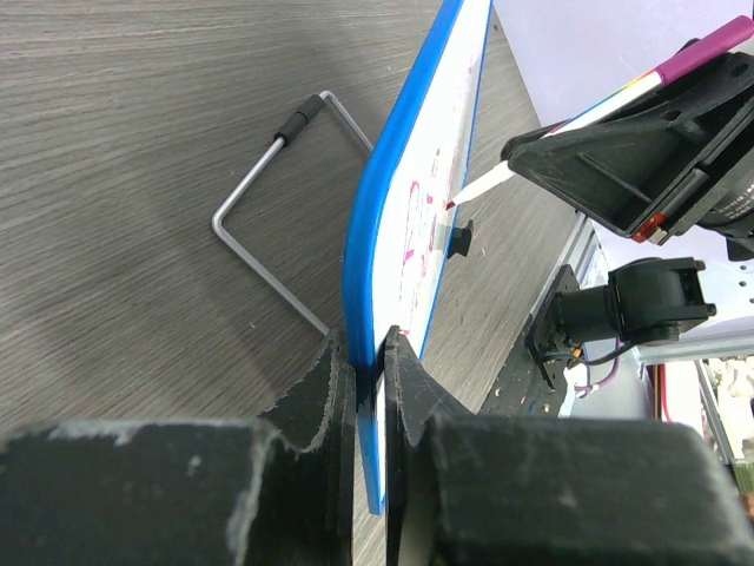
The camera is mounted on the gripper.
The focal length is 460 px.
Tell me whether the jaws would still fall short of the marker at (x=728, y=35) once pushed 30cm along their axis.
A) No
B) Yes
A)

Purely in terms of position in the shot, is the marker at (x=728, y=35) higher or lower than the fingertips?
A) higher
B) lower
A)

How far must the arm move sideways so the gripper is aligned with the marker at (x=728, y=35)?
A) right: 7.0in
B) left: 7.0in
A)

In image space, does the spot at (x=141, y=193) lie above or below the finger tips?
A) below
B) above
B)

